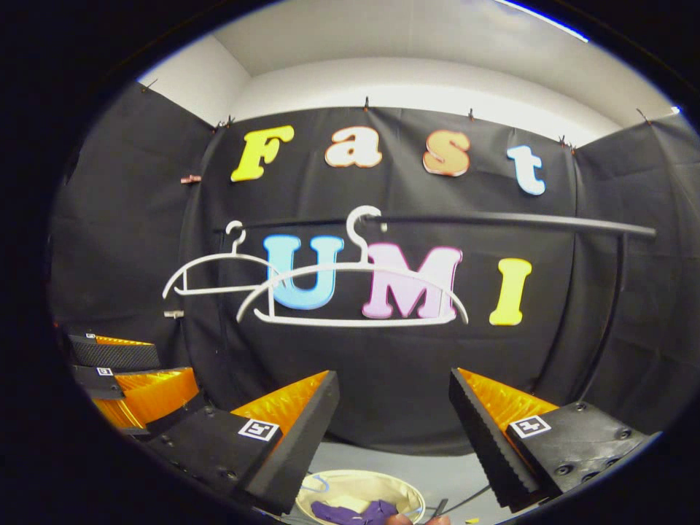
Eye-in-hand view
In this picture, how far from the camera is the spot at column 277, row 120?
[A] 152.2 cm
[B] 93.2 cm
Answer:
[B]
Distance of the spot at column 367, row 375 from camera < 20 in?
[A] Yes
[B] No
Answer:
[B]
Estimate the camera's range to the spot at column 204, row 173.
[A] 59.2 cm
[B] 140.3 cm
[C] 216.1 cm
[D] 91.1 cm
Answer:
[D]
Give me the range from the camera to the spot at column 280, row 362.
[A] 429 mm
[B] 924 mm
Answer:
[B]
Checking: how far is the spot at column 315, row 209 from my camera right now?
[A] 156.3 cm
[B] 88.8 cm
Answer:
[B]
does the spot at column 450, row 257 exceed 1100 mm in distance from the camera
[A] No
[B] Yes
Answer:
[A]
